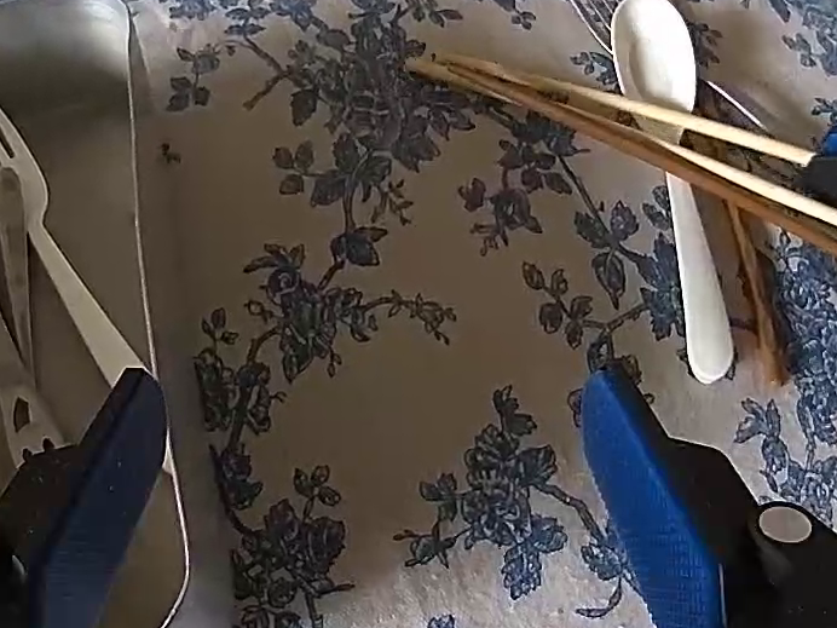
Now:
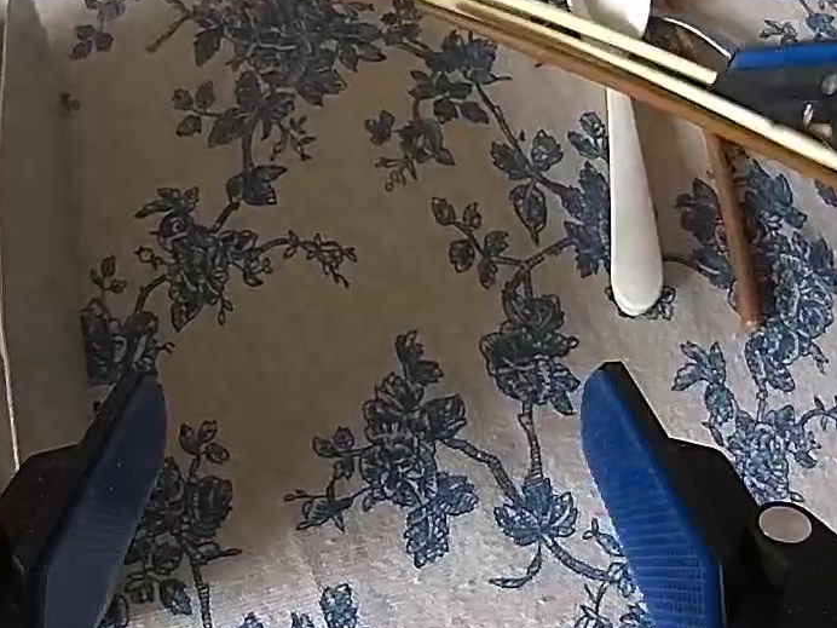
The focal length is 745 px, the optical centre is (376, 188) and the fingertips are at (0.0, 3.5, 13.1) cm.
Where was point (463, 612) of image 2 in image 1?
out of view
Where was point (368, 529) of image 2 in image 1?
[469, 565]
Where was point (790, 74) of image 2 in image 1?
out of view
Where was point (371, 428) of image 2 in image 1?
[472, 475]
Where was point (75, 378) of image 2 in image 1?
[192, 423]
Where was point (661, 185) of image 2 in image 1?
[723, 255]
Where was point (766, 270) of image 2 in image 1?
[816, 334]
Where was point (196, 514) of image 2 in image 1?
[310, 552]
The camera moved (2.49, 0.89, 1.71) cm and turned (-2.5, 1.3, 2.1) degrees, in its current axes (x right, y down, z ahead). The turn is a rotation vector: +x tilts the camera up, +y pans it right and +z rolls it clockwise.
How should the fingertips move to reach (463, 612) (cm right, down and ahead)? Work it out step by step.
In image 1: out of view, so can't triangulate
Depth ≈ 14.5 cm
Right of the camera ≈ 1.9 cm
Down from the camera ≈ 9.4 cm
From the fingertips = (right, down, depth) - fingertips = (1.9, 9.4, 14.5) - (0.0, 3.5, 13.1) = (1.9, 5.9, 1.4) cm
If I closed now, would that point be between the fingertips? no
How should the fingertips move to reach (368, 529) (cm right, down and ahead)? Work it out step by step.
In image 1: (469, 565)
Lens distortion: too large to triangulate
Depth ≈ 15.7 cm
Right of the camera ≈ -0.2 cm
Down from the camera ≈ 7.8 cm
From the fingertips = (right, down, depth) - fingertips = (-0.2, 7.8, 15.7) - (0.0, 3.5, 13.1) = (-0.2, 4.3, 2.6) cm
If I closed now, would that point be between the fingertips? no
